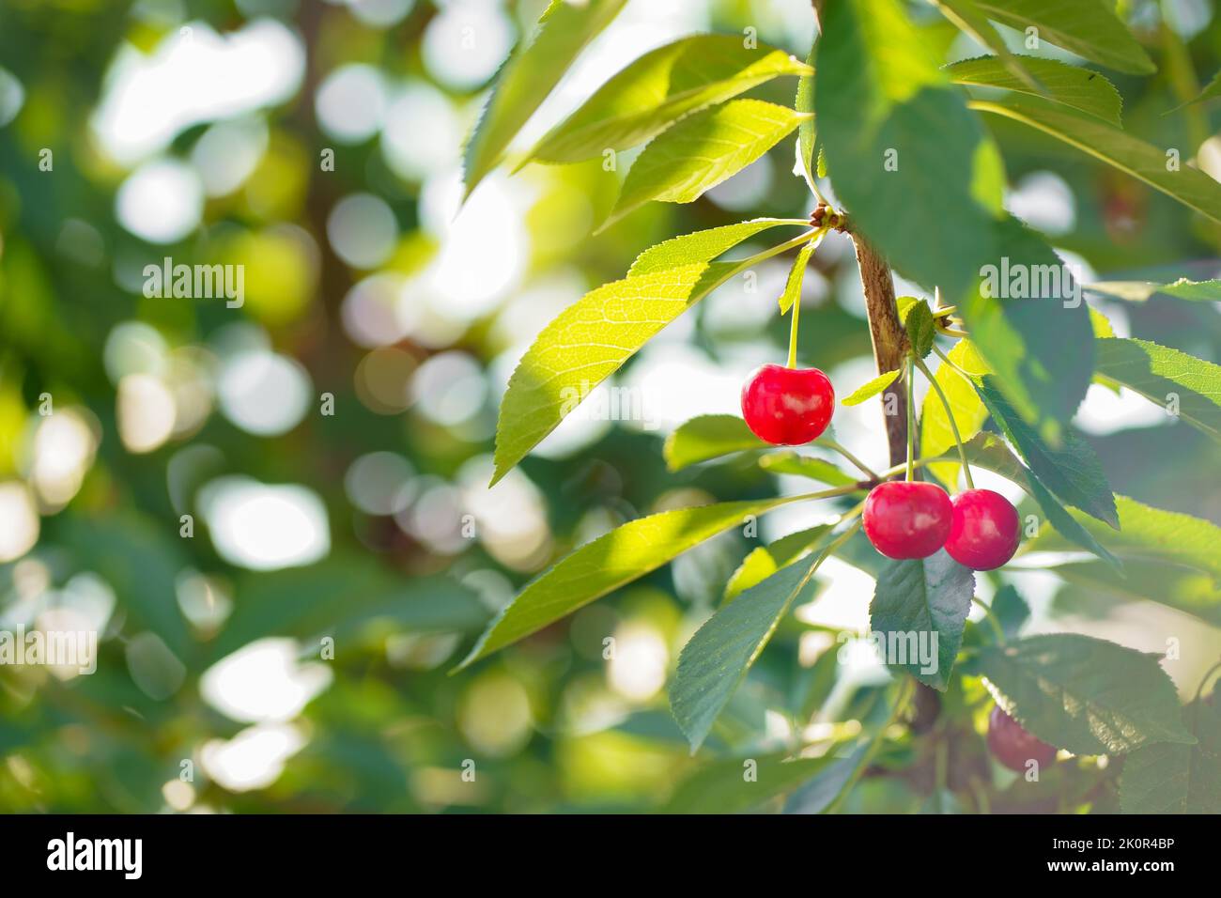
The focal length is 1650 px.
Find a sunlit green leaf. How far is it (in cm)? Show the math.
Location: (610, 565)
Edge pixels: (459, 666), (794, 498)
Span in the image = √((794 - 459)² + (666 - 498)²) = 375 px
Real span ≈ 8.3 cm
Distance = focal length · real span / span in the image = 1650 · 8.3 / 375 = 36.5 cm
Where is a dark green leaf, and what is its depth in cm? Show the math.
Location: (1085, 694)
Edge pixels: (975, 665), (1192, 735)
Span in the image = √((1192 - 975)² + (735 - 665)²) = 228 px
Real span ≈ 5.0 cm
Distance = focal length · real span / span in the image = 1650 · 5.0 / 228 = 36.2 cm
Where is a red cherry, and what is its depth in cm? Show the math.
Location: (788, 403)
Edge pixels: (743, 403), (834, 405)
Span in the image = √((834 - 743)² + (405 - 403)²) = 91 px
Real span ≈ 2.0 cm
Distance = focal length · real span / span in the image = 1650 · 2.0 / 91 = 36.3 cm
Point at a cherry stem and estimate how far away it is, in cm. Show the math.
Location: (951, 421)
Edge pixels: (923, 360), (975, 487)
Span in the image = √((975 - 923)² + (487 - 360)²) = 137 px
Real span ≈ 2.8 cm
Distance = focal length · real span / span in the image = 1650 · 2.8 / 137 = 33.7 cm
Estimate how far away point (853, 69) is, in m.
0.272
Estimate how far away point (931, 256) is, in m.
0.254
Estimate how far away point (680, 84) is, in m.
0.298
